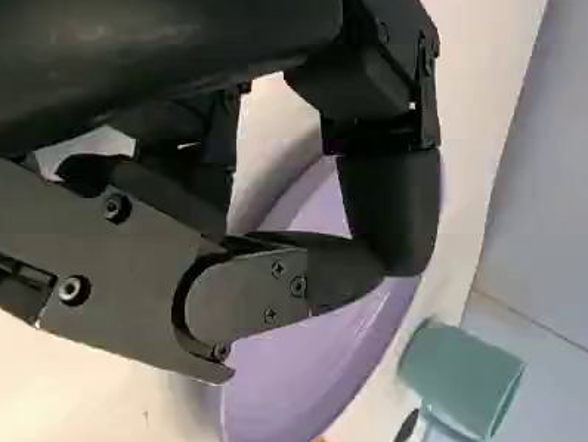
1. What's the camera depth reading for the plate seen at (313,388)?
14.9in
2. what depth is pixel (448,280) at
21.9in
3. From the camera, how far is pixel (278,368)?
13.5in
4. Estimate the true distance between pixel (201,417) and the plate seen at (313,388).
3.7in
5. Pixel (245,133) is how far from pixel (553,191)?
15.6in
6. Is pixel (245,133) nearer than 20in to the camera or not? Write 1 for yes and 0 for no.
1
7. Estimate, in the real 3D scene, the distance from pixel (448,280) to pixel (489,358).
3.4in
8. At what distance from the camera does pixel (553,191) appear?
20.9in
